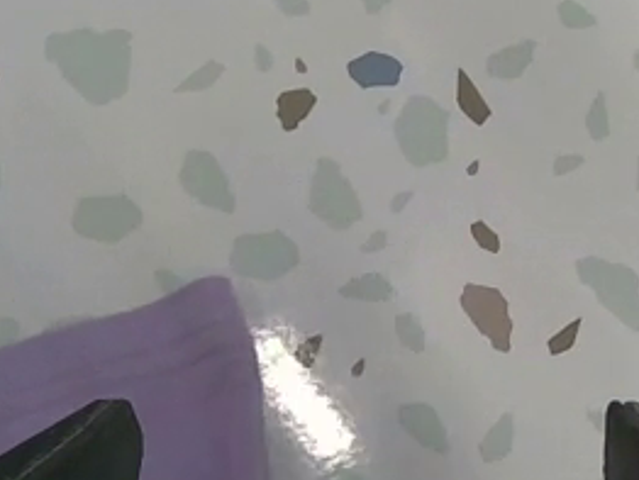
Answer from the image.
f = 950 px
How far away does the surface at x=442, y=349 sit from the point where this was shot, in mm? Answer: ~258 mm
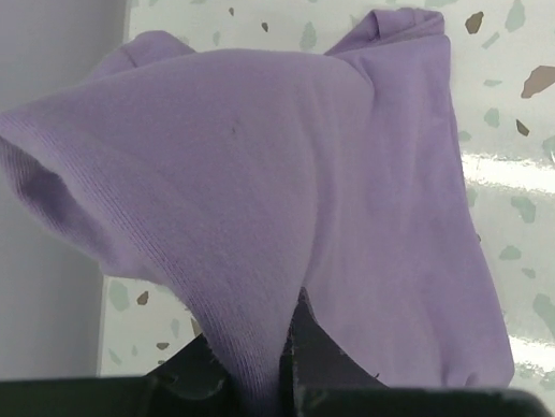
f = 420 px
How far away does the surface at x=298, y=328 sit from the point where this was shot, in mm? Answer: ~98 mm
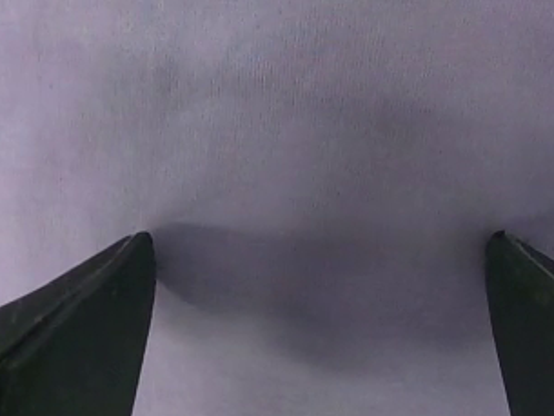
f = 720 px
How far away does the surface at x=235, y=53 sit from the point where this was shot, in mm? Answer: ~130 mm
